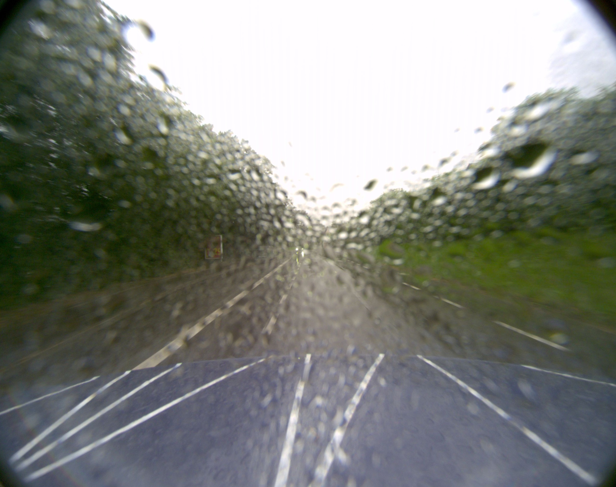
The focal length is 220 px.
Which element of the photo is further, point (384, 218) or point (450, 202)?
point (384, 218)

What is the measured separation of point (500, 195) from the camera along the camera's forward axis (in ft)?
26.7

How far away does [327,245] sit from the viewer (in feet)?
207

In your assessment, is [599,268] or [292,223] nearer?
[599,268]

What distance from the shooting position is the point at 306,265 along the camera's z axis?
16848 millimetres

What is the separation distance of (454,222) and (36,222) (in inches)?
592

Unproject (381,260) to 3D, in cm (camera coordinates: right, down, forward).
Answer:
(501, 104, 1495)

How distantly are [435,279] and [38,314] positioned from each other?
11.9m

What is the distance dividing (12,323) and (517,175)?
1382 cm

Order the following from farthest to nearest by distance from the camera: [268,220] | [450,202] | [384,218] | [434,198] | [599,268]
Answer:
1. [268,220]
2. [384,218]
3. [434,198]
4. [450,202]
5. [599,268]

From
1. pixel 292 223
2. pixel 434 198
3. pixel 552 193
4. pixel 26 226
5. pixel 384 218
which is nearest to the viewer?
pixel 26 226

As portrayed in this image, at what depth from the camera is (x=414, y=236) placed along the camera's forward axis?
1514 cm

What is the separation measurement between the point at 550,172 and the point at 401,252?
8.59m

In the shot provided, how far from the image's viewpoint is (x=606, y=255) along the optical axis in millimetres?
4813

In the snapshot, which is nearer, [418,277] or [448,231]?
[418,277]

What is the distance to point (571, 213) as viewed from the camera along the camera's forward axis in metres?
6.06

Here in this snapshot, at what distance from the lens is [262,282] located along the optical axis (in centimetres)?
985

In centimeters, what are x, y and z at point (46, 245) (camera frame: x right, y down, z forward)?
(-714, 0, 589)

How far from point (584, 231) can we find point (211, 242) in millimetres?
18721

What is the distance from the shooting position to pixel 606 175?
5.38 meters

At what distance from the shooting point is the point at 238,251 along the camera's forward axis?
23.6 metres

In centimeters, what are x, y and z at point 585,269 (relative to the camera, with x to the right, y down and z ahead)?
(629, 53, 492)

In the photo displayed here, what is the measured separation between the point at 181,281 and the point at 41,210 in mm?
5170
